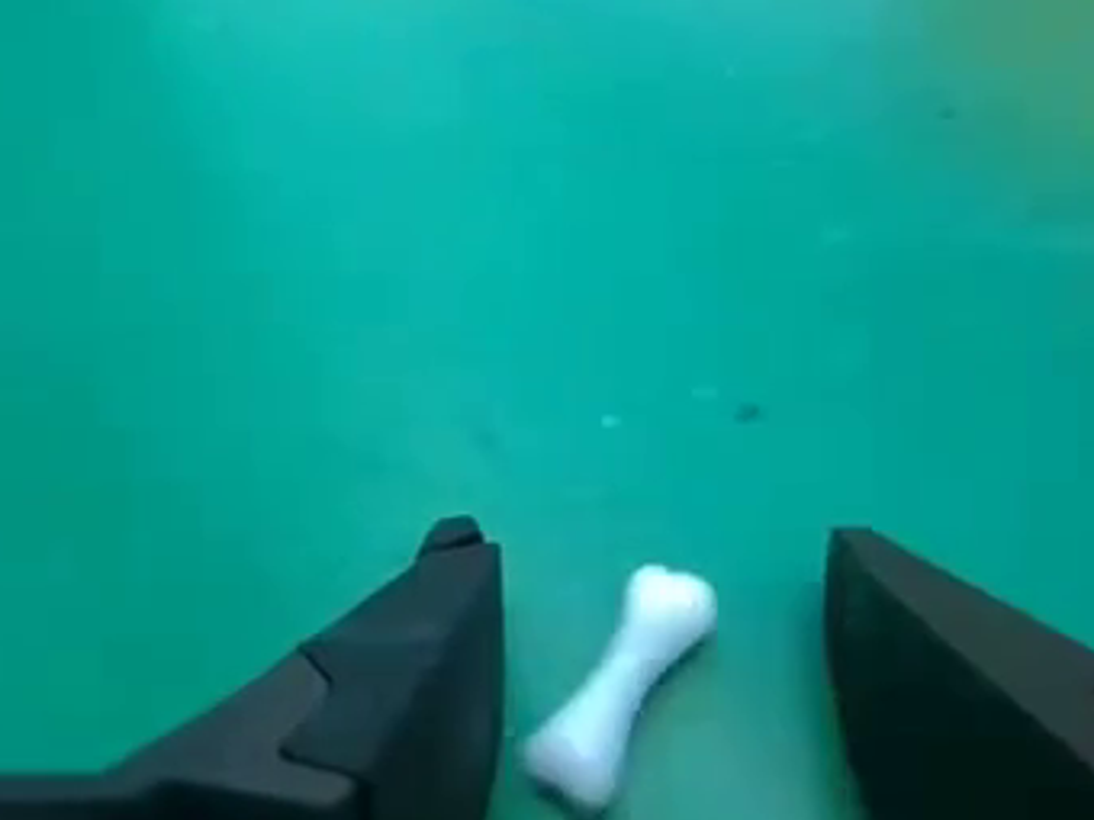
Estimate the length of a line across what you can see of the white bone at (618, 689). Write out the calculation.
Physical size ≈ 2.5 cm
Edges: (551, 802), (688, 574)
Apparent size = √((688 - 551)² + (802 - 574)²) = 266 px
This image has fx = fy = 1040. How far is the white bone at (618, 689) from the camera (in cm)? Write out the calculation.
Depth = focal length · physical size / apparent size = 1040 · 2.5 / 266 = 9.8 cm
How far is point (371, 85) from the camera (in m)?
0.17
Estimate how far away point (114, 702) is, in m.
0.10
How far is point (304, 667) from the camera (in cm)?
7.4
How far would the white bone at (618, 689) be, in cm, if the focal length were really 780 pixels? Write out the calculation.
Depth = focal length · physical size / apparent size = 780 · 2.5 / 266 = 7.3 cm
